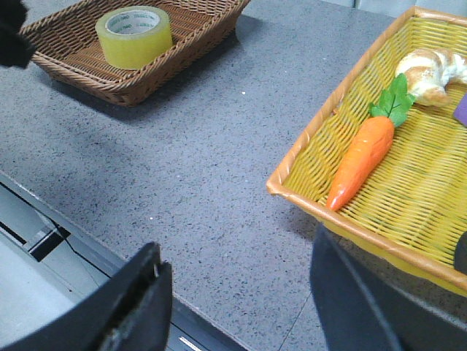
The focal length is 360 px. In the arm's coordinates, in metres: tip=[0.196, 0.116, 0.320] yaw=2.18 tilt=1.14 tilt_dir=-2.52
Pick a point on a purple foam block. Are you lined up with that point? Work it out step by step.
Purple foam block: at (461, 110)
Where the gripper would land if lowered vertically: below the picture
Offset right in the picture: about 0.266 m
Offset up in the picture: about 0.296 m
Picture right, in the arm's axes = (cos(yaw), sin(yaw)) = (cos(2.18), sin(2.18)) = (-0.572, 0.820)
Picture up, in the arm's axes = (-sin(yaw), cos(yaw)) = (-0.820, -0.572)
Move = offset right * picture right + offset up * picture up = 0.266 * (-0.572, 0.820) + 0.296 * (-0.820, -0.572) = (-0.395, 0.049) m
New position = tip + move = (0.196, 0.116) + (-0.395, 0.049) = (-0.199, 0.165) m
Distance to move = sqrt((-0.395)^2 + 0.049^2) = 0.398 m
Lined up (within 0.02 m)? 0.398 >= 0.02, so no
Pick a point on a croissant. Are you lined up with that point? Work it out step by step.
Croissant: at (428, 69)
Where the gripper would land if lowered vertically: below the picture
Offset right in the picture: about 0.232 m
Offset up in the picture: about 0.337 m
Picture right, in the arm's axes = (cos(yaw), sin(yaw)) = (cos(2.18), sin(2.18)) = (-0.572, 0.820)
Picture up, in the arm's axes = (-sin(yaw), cos(yaw)) = (-0.820, -0.572)
Move = offset right * picture right + offset up * picture up = 0.232 * (-0.572, 0.820) + 0.337 * (-0.820, -0.572) = (-0.409, -0.003) m
New position = tip + move = (0.196, 0.116) + (-0.409, -0.003) = (-0.213, 0.113) m
Distance to move = sqrt((-0.409)^2 + (-0.003)^2) = 0.409 m
Lined up (within 0.02 m)? 0.409 >= 0.02, so no
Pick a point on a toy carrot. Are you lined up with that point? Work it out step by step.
Toy carrot: at (370, 145)
Where the gripper would land if lowered vertically: below the picture
Offset right in the picture: about 0.138 m
Offset up in the picture: about 0.229 m
Picture right, in the arm's axes = (cos(yaw), sin(yaw)) = (cos(2.18), sin(2.18)) = (-0.572, 0.820)
Picture up, in the arm's axes = (-sin(yaw), cos(yaw)) = (-0.820, -0.572)
Move = offset right * picture right + offset up * picture up = 0.138 * (-0.572, 0.820) + 0.229 * (-0.820, -0.572) = (-0.267, -0.018) m
New position = tip + move = (0.196, 0.116) + (-0.267, -0.018) = (-0.071, 0.098) m
Distance to move = sqrt((-0.267)^2 + (-0.018)^2) = 0.268 m
Lined up (within 0.02 m)? 0.268 >= 0.02, so no
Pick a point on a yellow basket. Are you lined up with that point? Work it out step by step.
Yellow basket: at (406, 217)
Where the gripper would land if lowered vertically: below the picture
Offset right in the picture: about 0.161 m
Offset up in the picture: about 0.159 m
Picture right, in the arm's axes = (cos(yaw), sin(yaw)) = (cos(2.18), sin(2.18)) = (-0.572, 0.820)
Picture up, in the arm's axes = (-sin(yaw), cos(yaw)) = (-0.820, -0.572)
Move = offset right * picture right + offset up * picture up = 0.161 * (-0.572, 0.820) + 0.159 * (-0.820, -0.572) = (-0.222, 0.041) m
New position = tip + move = (0.196, 0.116) + (-0.222, 0.041) = (-0.026, 0.157) m
Distance to move = sqrt((-0.222)^2 + 0.041^2) = 0.226 m
Lined up (within 0.02 m)? 0.226 >= 0.02, so no
